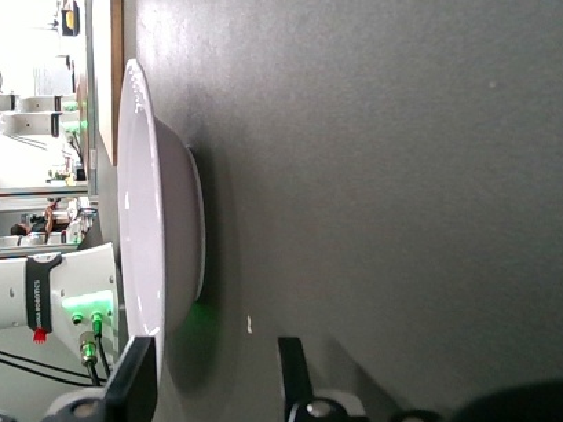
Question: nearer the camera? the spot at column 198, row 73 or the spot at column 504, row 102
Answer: The spot at column 504, row 102.

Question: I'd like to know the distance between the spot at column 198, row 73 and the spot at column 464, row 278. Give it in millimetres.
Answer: 232 millimeters.

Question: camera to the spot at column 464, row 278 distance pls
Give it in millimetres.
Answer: 116 millimeters.

